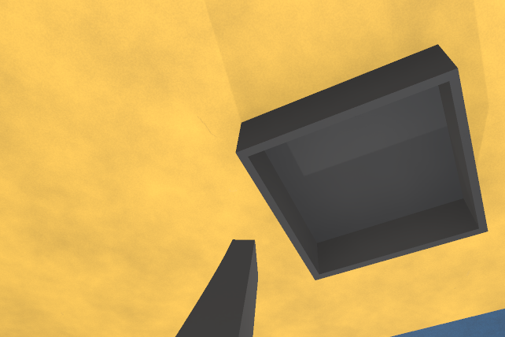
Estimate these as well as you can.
Query: How far off is the tray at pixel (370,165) from the hand's fingertips? Measure in centimeters. Round it. Tell me briefly.
Result: Measured from the fingertips, the tray is 15 centimetres away.
Query: Find: distance between gripper tips and the spot at pixel (144,310). Measure in centimeters. Round it. Reply in plain English.
Result: Distance from the fingertips to the spot at pixel (144,310): 30 centimetres.
Query: How far should you strafe to line up with the spot at pixel (182,167)? Measure in centimeters. Round it. Answer in a sentence.
Result: The side-to-side move that centers the gripper on the spot at pixel (182,167) is 10 centimetres left.
Query: How far apart sideways are the gripper tips and the spot at pixel (147,101), and in what direction? Measure in centimeters. Round it. Answer in a sentence.
Result: Taken left-right from the claw, the spot at pixel (147,101) is located 12 centimetres left.
Query: How far forward along the gripper's pointing direction does the spot at pixel (147,101) sit relative to the gripper's fingertips? Measure in centimeters. Round it. Answer in a sentence.
Result: Projected onto the approach axis, the distance from the fingertips to the spot at pixel (147,101) comes to 13 centimetres.
Query: Tell me the along-axis distance from the gripper's tips to the spot at pixel (182,167). Measure in centimeters. Round it. Answer in a sentence.
Result: Projected onto the approach axis, the distance from the fingertips to the spot at pixel (182,167) comes to 13 centimetres.
